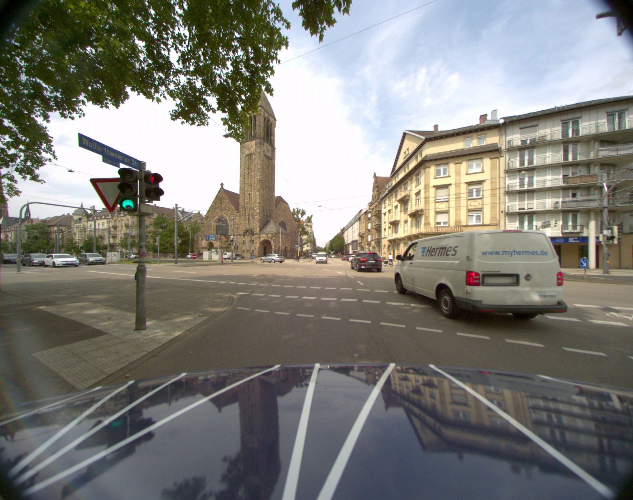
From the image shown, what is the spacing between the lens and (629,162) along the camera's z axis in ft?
82.8

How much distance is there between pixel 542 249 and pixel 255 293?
871 cm

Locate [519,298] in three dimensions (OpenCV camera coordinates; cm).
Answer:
(350, 80, 386)

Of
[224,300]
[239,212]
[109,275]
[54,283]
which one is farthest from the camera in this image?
[239,212]

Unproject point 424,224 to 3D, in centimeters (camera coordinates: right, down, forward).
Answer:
(1589, -408, 3298)

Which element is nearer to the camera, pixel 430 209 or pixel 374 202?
pixel 430 209

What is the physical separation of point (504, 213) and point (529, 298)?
32941mm

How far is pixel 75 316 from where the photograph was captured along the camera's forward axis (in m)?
5.63

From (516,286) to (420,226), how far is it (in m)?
33.4

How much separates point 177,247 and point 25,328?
6825cm

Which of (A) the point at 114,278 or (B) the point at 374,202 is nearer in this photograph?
(A) the point at 114,278

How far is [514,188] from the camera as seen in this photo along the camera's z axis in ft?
93.6

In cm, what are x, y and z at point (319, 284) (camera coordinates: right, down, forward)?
(11, 163, 1134)

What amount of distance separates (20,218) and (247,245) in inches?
1711

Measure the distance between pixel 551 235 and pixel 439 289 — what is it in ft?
111

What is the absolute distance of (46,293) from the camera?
8.45 meters

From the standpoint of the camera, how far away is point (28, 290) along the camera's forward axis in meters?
9.04

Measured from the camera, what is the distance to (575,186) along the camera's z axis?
25.8 metres

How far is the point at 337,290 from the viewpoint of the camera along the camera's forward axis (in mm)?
10328

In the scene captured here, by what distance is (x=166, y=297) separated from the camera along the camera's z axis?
8127 mm

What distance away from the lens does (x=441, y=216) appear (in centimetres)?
3196

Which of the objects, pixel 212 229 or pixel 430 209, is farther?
pixel 212 229

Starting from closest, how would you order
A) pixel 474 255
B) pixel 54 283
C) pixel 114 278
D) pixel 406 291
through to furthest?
pixel 474 255, pixel 406 291, pixel 54 283, pixel 114 278
